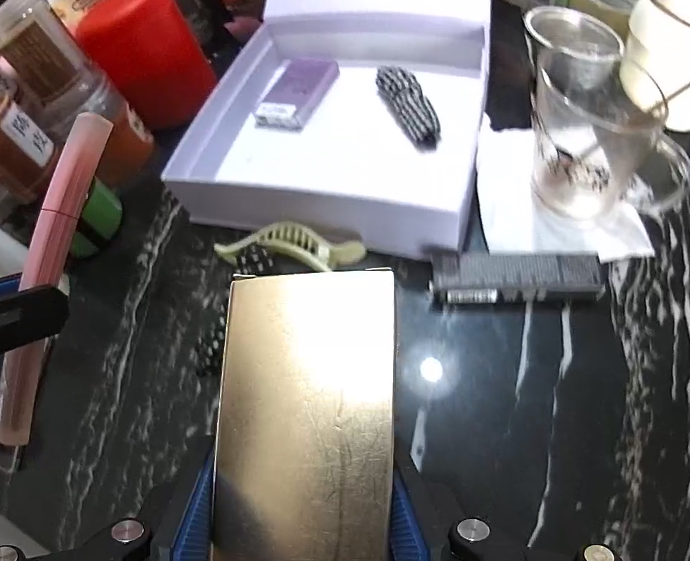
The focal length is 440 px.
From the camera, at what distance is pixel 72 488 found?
10.33 inches

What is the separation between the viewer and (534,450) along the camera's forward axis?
227 mm

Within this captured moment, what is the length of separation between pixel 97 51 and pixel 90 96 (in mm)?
54

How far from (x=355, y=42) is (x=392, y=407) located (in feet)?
1.292

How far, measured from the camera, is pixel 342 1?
0.358 metres

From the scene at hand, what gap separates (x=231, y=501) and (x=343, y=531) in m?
0.027

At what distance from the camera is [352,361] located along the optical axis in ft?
0.327

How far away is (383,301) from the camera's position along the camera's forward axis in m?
0.104

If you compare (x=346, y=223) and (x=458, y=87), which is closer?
(x=346, y=223)

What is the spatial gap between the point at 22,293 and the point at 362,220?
0.672 ft

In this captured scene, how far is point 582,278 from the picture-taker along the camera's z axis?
0.250m

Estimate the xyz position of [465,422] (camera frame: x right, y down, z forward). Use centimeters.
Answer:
(7.3, 8.3, 24.3)

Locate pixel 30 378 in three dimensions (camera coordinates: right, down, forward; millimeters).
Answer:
(-114, 33, 125)

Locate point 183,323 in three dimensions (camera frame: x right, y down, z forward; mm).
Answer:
(-121, 31, 309)

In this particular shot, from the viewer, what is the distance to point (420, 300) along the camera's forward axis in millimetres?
284

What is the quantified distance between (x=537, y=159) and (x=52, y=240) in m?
0.283

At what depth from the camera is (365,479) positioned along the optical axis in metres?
0.087

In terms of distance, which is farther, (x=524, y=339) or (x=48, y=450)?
(x=48, y=450)

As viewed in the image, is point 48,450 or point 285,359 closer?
point 285,359

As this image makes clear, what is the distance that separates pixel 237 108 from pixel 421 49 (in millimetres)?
183

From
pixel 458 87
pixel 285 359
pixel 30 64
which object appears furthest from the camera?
pixel 458 87

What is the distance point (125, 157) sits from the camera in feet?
1.179

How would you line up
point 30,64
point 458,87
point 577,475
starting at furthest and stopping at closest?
point 458,87 > point 30,64 > point 577,475
